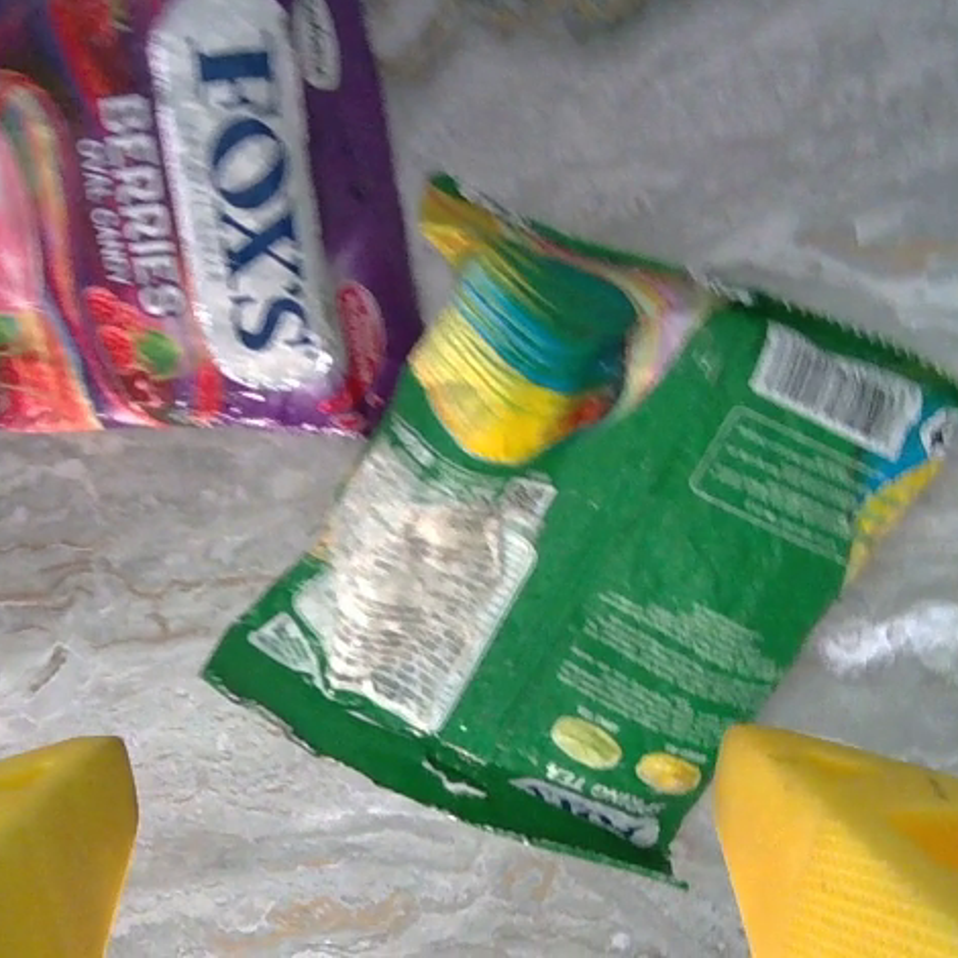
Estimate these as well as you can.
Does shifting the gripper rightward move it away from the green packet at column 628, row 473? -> No
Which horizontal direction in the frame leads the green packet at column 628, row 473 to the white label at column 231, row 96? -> Left
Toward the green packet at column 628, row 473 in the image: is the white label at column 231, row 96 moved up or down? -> Down
